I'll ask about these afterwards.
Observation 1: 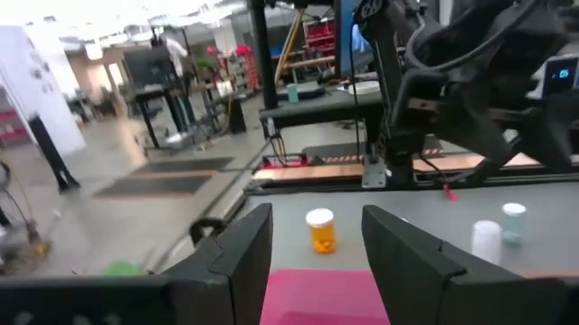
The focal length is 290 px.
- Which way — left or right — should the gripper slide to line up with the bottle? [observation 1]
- right
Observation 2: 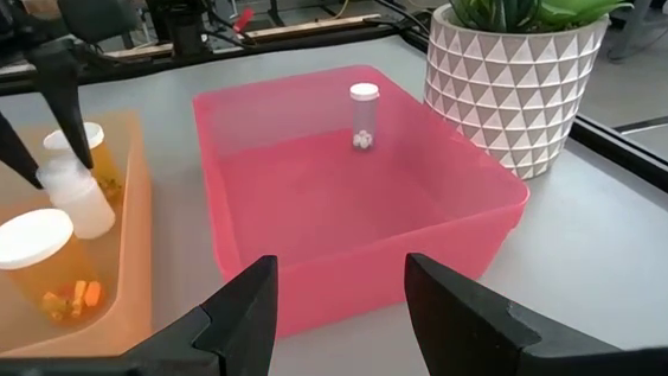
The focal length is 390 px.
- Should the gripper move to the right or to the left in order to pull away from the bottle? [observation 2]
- right
